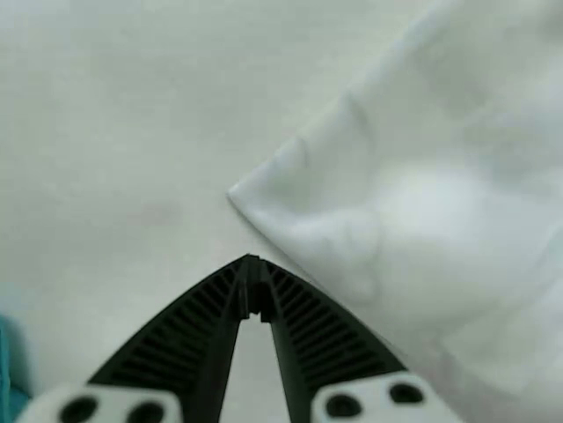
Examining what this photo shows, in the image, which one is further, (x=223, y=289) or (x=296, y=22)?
(x=296, y=22)

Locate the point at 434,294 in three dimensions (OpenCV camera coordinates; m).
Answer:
(0.073, 0.041, 0.192)

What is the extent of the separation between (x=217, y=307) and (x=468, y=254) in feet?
0.434

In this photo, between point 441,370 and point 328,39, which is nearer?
point 328,39

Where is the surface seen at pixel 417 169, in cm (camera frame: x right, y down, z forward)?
(6.0, -1.8, 17.5)

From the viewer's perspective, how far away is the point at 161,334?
0.093 m

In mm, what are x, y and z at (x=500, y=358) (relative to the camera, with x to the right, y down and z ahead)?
(111, 74, 201)

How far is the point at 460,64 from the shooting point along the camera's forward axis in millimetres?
163

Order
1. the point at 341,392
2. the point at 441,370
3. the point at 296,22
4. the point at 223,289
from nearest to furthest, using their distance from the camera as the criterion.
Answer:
1. the point at 341,392
2. the point at 223,289
3. the point at 296,22
4. the point at 441,370

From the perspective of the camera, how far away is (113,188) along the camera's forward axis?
18.1cm

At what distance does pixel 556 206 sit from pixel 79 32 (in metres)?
0.218

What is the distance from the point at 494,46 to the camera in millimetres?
160

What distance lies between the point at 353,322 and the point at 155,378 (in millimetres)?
47

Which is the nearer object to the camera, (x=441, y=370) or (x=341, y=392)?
(x=341, y=392)

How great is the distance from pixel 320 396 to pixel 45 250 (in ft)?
0.554

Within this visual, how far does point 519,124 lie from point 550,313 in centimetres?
9.4

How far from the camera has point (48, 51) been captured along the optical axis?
16.5cm

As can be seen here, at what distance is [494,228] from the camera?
0.182 metres

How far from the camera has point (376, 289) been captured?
192 mm

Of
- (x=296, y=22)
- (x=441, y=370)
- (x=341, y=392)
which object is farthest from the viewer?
(x=441, y=370)

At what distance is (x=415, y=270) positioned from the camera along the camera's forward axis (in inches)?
7.41

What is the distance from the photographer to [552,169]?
0.569ft
